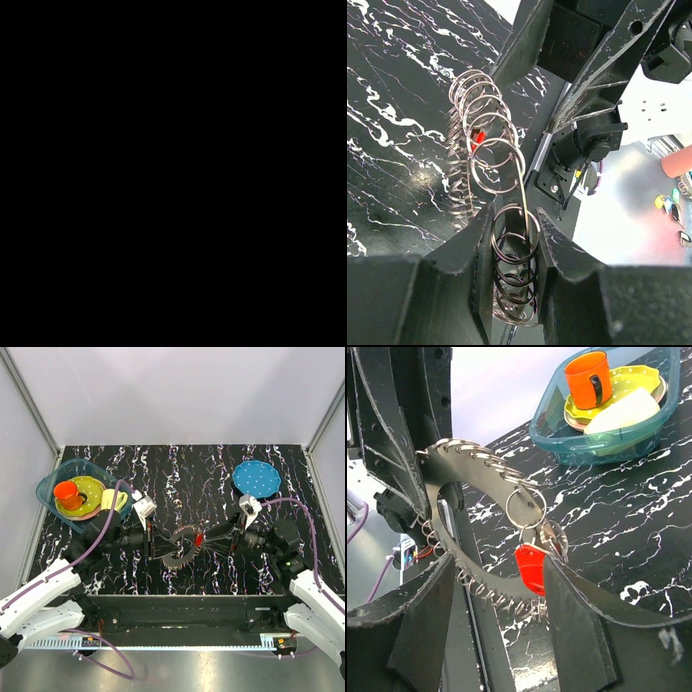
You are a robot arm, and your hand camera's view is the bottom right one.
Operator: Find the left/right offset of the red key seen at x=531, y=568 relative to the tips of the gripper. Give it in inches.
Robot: Right by 0.8 in
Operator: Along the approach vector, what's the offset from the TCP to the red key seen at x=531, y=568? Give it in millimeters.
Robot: About 7 mm
